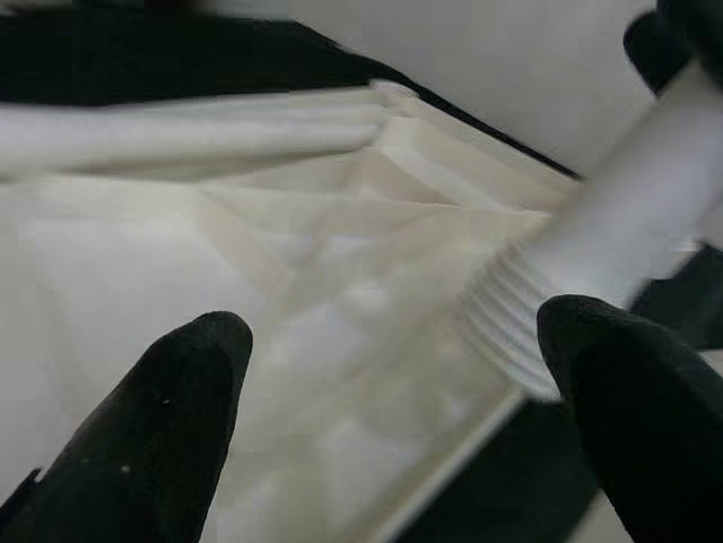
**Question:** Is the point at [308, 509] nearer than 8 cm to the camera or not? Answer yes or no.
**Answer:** No.

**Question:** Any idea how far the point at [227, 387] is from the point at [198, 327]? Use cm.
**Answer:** 1.2 cm.

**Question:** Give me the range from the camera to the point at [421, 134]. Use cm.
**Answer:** 48.5 cm.

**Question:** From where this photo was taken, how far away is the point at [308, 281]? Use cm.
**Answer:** 26.6 cm.

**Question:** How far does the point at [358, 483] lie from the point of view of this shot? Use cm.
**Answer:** 18.1 cm.

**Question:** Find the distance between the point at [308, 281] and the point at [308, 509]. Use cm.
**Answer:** 12.8 cm.

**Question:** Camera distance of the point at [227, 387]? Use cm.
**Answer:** 8.5 cm.

